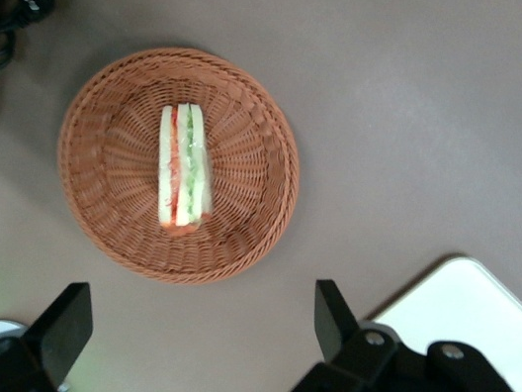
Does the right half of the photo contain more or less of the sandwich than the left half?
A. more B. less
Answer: B
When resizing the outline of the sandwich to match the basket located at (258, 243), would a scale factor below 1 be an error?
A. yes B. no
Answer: A
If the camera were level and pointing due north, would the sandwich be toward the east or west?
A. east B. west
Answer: B
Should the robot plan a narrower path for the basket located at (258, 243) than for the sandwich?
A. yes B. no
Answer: B
